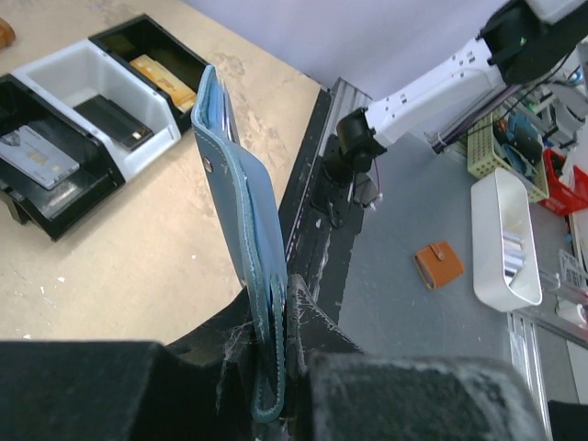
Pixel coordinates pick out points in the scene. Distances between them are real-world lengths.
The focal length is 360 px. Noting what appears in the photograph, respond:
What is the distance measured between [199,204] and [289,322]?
1.625ft

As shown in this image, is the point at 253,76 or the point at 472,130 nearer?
the point at 253,76

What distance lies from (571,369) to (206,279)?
245.9cm

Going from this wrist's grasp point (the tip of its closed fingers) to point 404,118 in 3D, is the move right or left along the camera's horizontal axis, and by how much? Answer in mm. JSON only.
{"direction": "right", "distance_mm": 171}

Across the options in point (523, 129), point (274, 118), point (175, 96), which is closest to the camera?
point (175, 96)

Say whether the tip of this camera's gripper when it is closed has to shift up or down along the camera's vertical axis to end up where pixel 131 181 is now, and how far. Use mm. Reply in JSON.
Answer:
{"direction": "up", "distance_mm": 88}

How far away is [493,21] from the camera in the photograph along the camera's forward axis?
0.47 m

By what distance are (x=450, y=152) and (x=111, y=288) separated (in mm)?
852

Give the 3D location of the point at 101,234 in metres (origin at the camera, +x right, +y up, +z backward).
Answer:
(-0.266, -0.015, -0.478)

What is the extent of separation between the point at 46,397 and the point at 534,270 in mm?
881

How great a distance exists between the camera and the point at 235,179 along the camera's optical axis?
11.2cm

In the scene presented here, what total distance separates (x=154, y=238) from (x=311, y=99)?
1.581 ft

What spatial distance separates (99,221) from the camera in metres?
0.48

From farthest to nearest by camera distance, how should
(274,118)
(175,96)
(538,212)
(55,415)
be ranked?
(538,212) → (274,118) → (175,96) → (55,415)

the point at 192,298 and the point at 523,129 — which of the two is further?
the point at 523,129

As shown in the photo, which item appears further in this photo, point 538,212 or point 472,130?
point 538,212

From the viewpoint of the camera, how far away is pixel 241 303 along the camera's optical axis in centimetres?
10.8

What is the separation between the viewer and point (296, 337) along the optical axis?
84 millimetres

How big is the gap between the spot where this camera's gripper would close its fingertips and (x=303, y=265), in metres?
0.45

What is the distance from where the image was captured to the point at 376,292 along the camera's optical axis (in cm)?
63.0

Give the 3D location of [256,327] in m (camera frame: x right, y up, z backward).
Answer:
(-0.012, -0.029, -0.098)

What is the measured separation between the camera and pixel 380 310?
24.32 inches

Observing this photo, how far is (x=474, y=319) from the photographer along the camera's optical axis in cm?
70.8

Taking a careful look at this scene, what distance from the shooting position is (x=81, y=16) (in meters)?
0.62

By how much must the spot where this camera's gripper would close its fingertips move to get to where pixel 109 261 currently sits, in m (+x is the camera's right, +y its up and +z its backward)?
(-0.241, -0.025, -0.320)

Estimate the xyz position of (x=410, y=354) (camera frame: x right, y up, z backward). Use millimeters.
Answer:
(11, -12, -34)

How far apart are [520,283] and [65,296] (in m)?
0.81
